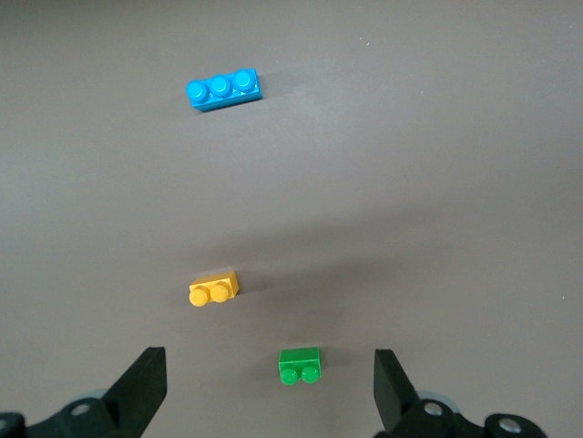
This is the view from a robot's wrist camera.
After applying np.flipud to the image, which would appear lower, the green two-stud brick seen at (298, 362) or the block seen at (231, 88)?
the block
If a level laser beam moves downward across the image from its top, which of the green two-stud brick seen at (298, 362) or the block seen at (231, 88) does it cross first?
the block
